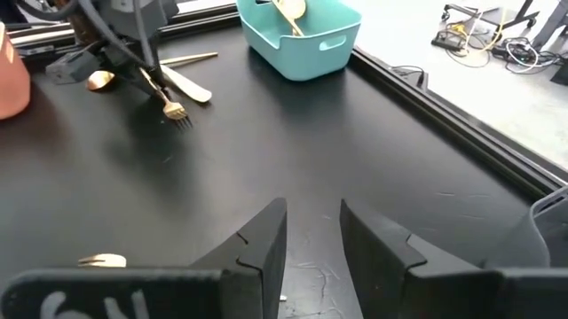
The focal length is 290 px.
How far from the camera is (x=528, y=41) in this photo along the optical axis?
7.485 ft

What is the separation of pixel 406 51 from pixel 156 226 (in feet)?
8.276

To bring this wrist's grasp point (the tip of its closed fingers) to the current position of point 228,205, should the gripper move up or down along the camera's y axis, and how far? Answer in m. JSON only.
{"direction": "down", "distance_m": 0.028}

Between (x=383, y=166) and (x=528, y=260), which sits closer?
(x=528, y=260)

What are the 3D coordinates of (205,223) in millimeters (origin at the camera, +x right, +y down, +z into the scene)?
(-82, 62, 284)

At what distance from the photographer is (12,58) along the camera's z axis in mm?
368

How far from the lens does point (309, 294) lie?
24.0 centimetres

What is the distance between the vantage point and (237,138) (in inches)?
14.45

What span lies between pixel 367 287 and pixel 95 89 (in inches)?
19.56

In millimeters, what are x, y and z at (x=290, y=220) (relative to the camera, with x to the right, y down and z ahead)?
(3, 60, 288)

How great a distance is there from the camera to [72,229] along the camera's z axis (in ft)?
0.904

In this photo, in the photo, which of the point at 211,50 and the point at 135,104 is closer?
the point at 135,104

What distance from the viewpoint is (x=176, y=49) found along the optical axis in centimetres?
52.2

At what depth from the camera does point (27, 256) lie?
257 millimetres

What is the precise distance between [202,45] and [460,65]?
2293mm

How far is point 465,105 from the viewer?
1847mm

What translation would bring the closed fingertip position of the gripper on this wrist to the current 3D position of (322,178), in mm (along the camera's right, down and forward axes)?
(28, 2, 216)

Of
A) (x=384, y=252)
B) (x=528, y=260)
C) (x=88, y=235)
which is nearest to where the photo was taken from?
(x=384, y=252)

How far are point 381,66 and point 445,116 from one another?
13.6cm

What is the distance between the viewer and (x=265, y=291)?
6.1 centimetres

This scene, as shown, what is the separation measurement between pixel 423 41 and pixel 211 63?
99.36 inches

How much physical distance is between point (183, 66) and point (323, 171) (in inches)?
12.41

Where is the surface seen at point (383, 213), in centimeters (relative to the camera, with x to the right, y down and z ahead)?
(9.8, 5.5, 29.4)

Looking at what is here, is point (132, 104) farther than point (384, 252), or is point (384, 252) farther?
point (132, 104)

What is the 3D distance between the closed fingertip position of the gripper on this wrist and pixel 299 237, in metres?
0.175

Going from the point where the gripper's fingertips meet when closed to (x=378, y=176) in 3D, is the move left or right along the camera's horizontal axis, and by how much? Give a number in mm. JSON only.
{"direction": "right", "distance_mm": 93}

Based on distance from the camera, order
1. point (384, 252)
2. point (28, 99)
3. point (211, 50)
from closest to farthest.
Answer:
1. point (384, 252)
2. point (28, 99)
3. point (211, 50)
